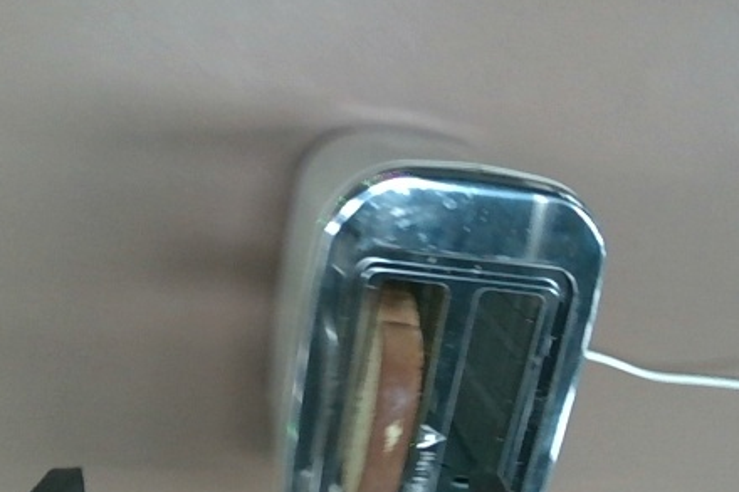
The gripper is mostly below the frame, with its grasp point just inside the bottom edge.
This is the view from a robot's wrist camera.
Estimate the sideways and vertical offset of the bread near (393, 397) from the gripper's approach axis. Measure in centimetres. right: 5 / down: 3
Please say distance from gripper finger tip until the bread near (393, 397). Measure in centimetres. 16
